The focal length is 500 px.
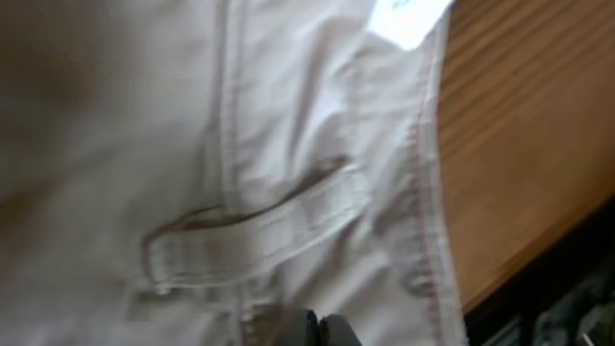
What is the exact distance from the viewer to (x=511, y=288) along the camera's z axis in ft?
0.97

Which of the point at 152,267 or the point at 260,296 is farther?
the point at 260,296

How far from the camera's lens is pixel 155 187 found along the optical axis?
0.15 metres

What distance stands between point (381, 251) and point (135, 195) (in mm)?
115

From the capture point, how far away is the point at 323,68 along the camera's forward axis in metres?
0.16

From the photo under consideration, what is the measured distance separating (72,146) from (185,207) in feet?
0.14

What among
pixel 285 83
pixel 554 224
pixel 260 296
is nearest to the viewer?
pixel 285 83

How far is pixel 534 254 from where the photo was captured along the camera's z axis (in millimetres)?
301

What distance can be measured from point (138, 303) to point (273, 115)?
0.252 ft

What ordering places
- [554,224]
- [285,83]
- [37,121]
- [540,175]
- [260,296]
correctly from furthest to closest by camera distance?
[554,224] → [540,175] → [260,296] → [285,83] → [37,121]

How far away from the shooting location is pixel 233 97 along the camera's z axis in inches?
5.70

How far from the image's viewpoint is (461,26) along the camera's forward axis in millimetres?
169

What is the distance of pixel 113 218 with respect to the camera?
0.15 metres

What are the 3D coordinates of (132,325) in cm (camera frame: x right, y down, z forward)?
(-5.9, 5.1, 17.0)

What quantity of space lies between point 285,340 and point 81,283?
0.326 feet

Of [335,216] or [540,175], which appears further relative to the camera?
[540,175]

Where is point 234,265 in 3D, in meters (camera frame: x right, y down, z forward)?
(-0.025, 0.032, 0.176)

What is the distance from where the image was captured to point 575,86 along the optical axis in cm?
22.7

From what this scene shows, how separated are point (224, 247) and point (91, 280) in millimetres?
42

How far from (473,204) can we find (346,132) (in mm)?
91

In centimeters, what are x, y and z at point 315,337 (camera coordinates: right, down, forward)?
(0.2, 2.8, 8.7)

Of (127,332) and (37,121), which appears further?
(127,332)

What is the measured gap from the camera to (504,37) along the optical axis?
0.18 meters
